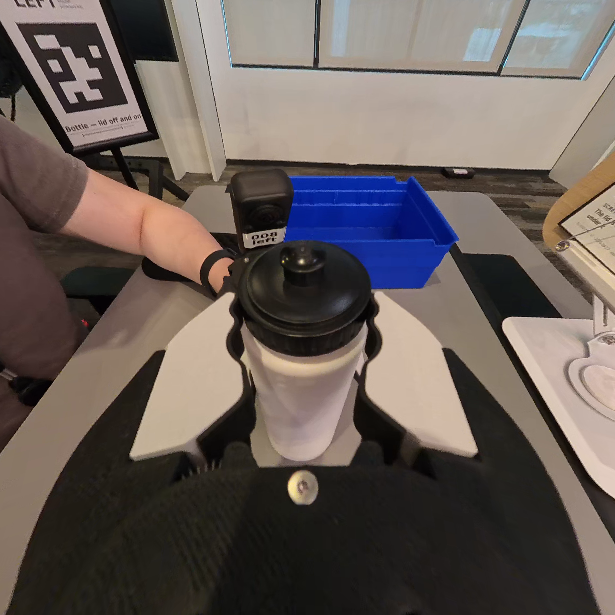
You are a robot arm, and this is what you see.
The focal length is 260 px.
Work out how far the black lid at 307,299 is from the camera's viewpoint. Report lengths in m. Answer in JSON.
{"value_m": 0.11}

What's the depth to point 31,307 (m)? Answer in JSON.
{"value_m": 0.31}

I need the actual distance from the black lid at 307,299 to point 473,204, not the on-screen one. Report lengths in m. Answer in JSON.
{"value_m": 0.70}

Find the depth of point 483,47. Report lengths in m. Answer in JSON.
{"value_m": 2.07}

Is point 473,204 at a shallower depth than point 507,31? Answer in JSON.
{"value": true}

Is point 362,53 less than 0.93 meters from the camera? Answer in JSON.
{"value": false}

